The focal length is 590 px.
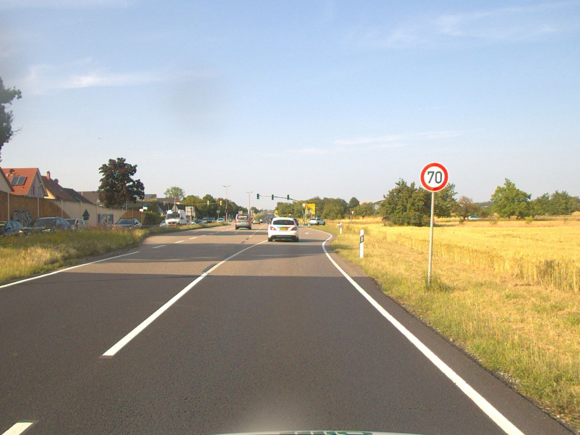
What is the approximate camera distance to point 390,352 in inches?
262

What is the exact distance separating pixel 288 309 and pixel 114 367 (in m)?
4.18

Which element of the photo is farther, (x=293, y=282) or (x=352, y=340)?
(x=293, y=282)

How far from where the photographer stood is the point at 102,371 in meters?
5.79

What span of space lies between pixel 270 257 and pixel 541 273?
34.0 ft

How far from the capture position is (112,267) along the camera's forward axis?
1680 centimetres

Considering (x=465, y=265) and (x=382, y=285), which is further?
(x=465, y=265)

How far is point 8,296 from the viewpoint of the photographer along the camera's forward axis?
10.9m

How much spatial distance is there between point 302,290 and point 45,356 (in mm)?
6478

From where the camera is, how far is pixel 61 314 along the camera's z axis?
351 inches

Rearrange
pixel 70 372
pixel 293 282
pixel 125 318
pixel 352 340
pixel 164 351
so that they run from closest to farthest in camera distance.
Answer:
pixel 70 372
pixel 164 351
pixel 352 340
pixel 125 318
pixel 293 282

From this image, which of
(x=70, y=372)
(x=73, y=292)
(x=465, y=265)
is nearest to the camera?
(x=70, y=372)

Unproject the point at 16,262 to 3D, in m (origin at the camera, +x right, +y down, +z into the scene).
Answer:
(-6.93, 1.09, 14.86)

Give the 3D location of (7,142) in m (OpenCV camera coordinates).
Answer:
(-23.15, -5.83, 48.07)

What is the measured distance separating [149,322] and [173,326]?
49 cm

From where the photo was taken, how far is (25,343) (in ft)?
23.0

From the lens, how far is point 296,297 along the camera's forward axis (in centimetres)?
1112

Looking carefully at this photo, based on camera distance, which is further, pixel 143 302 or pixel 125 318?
pixel 143 302

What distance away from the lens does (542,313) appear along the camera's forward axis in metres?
9.31

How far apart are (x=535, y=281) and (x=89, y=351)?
11895mm

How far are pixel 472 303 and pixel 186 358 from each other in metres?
5.73

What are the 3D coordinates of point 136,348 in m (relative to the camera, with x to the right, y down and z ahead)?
(-1.77, 1.44, 6.77)

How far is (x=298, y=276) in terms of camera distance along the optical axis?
1520 cm
